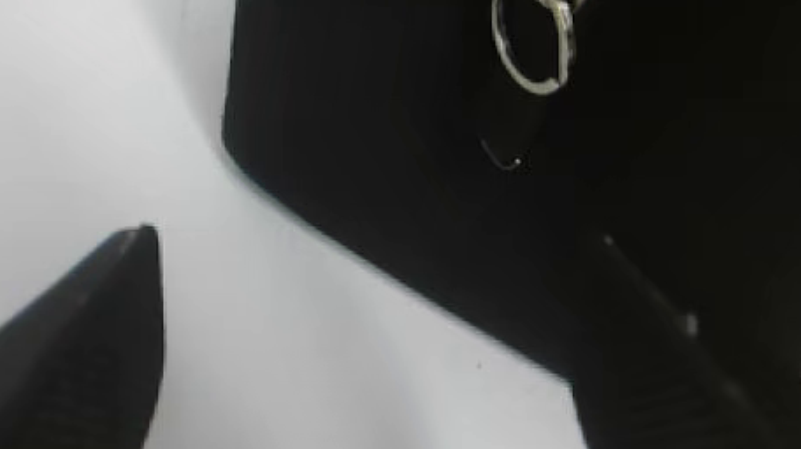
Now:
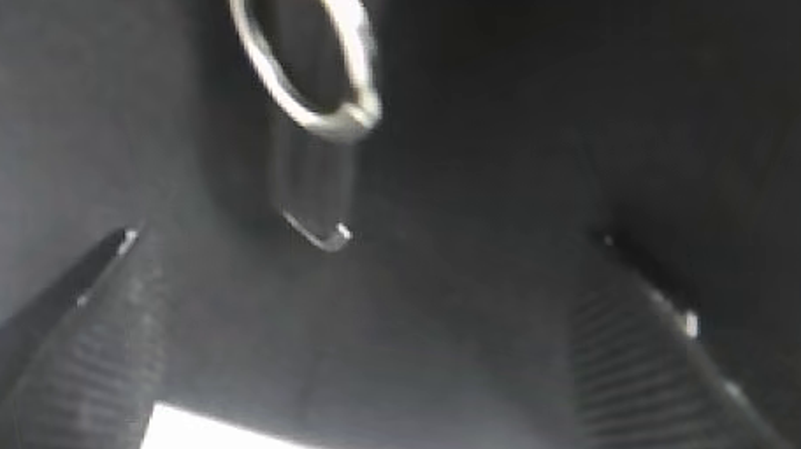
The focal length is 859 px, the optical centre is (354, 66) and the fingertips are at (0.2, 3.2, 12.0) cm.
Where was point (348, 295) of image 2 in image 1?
[495, 215]
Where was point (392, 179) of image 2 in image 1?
[545, 146]
